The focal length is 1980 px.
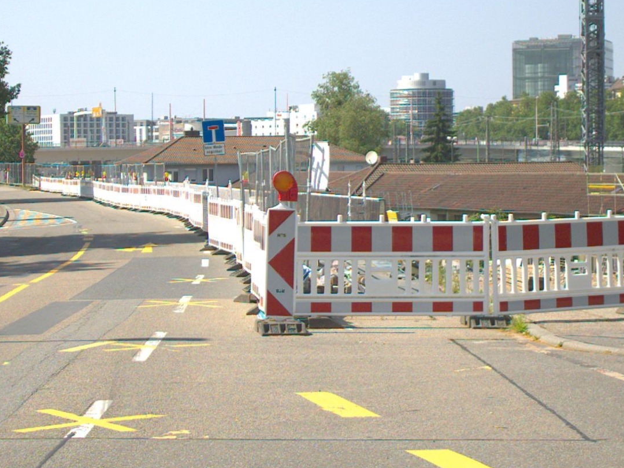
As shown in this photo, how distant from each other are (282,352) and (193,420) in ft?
15.8

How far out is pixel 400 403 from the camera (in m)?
13.1

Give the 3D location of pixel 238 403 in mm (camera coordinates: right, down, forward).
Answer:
(-486, 1119, 13152)

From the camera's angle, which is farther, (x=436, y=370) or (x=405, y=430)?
(x=436, y=370)

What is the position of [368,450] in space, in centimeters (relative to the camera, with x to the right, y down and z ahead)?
(31, 119, 1094)

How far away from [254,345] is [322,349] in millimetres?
766

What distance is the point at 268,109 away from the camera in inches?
2106

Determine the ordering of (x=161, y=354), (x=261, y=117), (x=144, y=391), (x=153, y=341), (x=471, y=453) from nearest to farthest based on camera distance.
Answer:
(x=471, y=453) < (x=144, y=391) < (x=161, y=354) < (x=153, y=341) < (x=261, y=117)

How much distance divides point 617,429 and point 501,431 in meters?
0.70

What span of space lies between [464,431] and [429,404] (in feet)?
4.75

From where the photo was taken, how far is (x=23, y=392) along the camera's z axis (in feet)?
45.3

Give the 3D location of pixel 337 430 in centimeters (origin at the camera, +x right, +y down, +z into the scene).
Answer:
(15, 116, 1184)

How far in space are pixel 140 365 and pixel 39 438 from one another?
14.5 feet

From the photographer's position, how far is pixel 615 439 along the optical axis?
11.4 meters

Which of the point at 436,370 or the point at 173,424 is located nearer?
the point at 173,424

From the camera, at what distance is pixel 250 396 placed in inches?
533

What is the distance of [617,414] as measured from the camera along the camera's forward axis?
12625mm

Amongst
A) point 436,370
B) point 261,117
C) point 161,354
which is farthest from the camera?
point 261,117

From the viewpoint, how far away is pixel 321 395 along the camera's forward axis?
533 inches

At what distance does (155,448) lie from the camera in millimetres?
10886

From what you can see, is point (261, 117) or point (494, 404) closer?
point (494, 404)

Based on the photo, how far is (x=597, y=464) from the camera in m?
10.2

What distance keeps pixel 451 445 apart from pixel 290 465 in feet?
4.10
